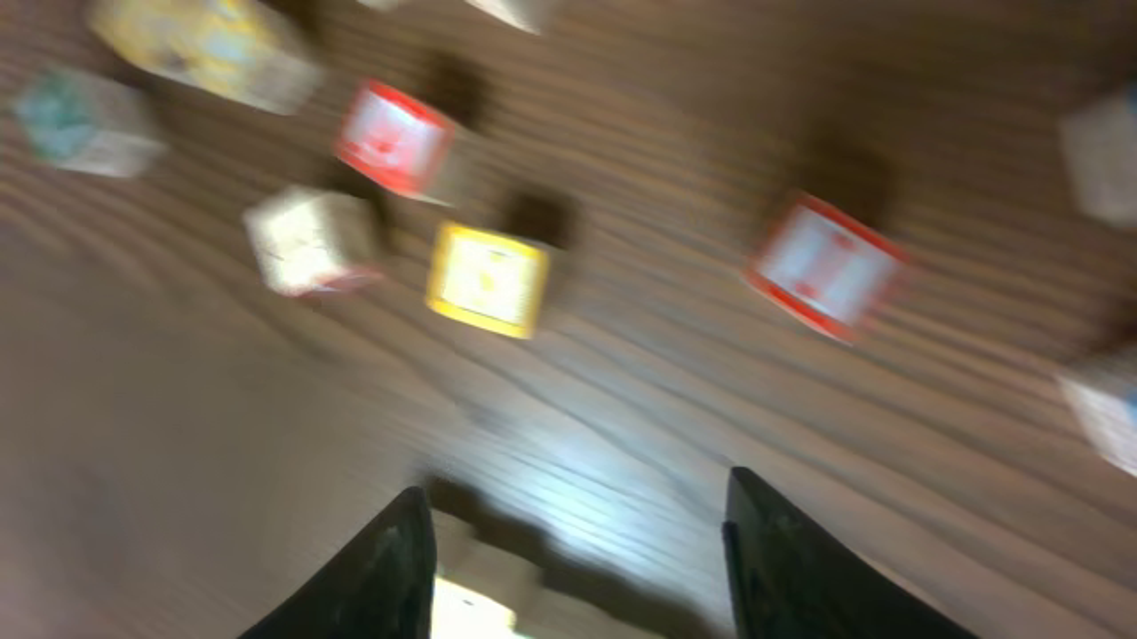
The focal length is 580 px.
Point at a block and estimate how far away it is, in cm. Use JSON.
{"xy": [84, 118], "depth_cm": 23.3}
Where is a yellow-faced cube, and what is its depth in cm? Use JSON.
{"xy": [491, 267], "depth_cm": 18.6}
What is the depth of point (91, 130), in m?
0.23
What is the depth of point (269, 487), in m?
0.26
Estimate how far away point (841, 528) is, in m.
0.19
